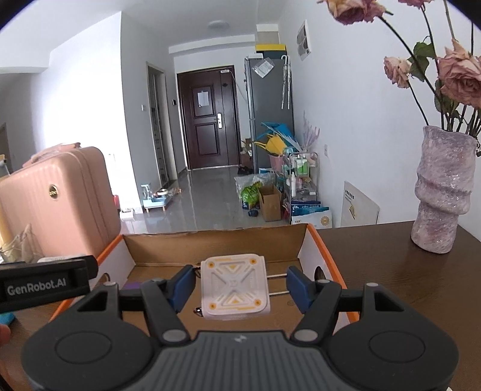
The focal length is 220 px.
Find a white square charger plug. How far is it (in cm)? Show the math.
Pixel: (231, 292)
Edges: (201, 289), (267, 283)
Span in pixels = sqrt((267 - 201)^2 + (289 - 283)^2) = 66 px
Real span: about 3.8 cm
Depth = focal length * real span / span in pixels = 220 * 3.8 / 66 = 12.7 cm
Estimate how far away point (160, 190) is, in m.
3.025
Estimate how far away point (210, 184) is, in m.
3.605
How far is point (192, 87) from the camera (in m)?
3.890
